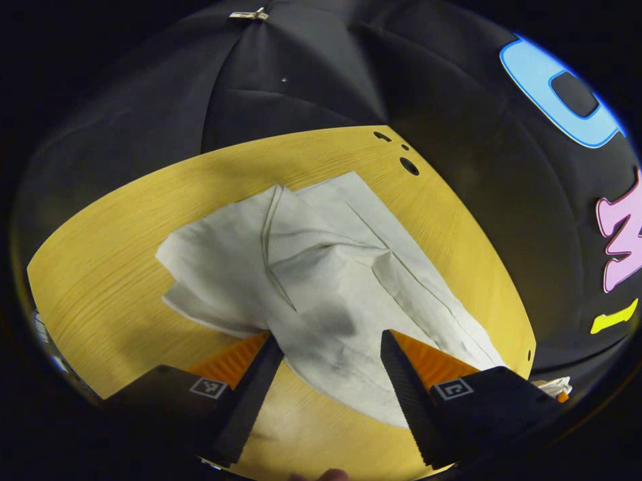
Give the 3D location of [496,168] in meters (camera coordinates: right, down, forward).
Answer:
(0.369, -0.178, 0.317)

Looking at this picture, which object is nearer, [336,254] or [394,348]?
[394,348]

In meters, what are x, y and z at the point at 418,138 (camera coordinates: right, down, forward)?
(0.233, -0.283, 0.425)

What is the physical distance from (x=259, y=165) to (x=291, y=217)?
9.0 centimetres

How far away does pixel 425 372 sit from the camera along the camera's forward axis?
0.260ft

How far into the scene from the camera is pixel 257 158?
0.755ft

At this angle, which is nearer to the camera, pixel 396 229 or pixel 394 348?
pixel 394 348

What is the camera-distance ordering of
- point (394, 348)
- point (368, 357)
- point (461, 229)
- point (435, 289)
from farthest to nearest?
point (461, 229) > point (435, 289) > point (368, 357) > point (394, 348)

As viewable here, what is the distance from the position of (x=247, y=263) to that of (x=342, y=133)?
0.324m

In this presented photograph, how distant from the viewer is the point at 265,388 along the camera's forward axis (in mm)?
96

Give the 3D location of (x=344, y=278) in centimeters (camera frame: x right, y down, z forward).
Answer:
(2.0, 3.9, 18.7)

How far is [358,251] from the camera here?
205 millimetres

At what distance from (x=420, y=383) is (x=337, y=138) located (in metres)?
0.379

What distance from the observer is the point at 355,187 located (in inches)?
10.63

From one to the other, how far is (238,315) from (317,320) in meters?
0.063

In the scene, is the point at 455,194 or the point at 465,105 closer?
the point at 465,105

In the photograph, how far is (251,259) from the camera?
16.8 centimetres

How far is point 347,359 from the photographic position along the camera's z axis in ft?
0.497

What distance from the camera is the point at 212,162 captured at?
20.4cm

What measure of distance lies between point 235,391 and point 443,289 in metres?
0.271

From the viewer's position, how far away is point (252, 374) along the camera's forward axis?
0.274 ft

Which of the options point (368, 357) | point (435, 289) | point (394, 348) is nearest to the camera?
point (394, 348)

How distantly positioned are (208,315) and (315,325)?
8.4cm
